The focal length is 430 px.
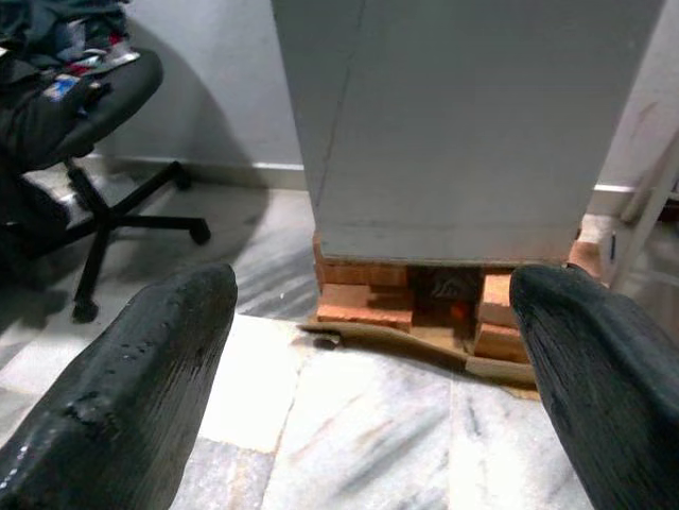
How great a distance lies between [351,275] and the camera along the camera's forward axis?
0.933 meters

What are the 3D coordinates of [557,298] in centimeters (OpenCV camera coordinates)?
(4.2, 0.9, 8.1)

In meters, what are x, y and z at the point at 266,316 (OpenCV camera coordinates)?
(-0.165, 0.153, 1.001)

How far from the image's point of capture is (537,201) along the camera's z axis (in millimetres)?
653

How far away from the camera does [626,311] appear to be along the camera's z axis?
2.73 inches

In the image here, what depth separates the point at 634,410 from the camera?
0.200 feet

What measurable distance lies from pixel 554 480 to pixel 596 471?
0.783 metres

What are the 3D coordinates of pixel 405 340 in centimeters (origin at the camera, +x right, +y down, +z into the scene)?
(13.9, 18.2, 86.9)

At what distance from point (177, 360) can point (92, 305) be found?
1.134 meters

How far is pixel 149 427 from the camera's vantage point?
0.063m

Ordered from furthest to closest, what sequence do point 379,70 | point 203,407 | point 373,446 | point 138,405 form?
point 373,446 → point 379,70 → point 203,407 → point 138,405

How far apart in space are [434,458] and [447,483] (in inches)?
1.73

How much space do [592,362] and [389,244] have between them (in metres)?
0.692

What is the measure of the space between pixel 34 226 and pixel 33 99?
0.236 meters

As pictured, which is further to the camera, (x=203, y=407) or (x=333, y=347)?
(x=333, y=347)

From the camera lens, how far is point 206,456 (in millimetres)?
791

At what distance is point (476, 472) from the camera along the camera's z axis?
2.369ft

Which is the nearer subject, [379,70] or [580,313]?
[580,313]

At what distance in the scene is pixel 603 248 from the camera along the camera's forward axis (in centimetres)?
101.9

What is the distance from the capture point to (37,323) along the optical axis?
1069mm

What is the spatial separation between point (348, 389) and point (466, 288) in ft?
1.130

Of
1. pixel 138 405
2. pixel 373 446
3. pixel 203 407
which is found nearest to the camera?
pixel 138 405
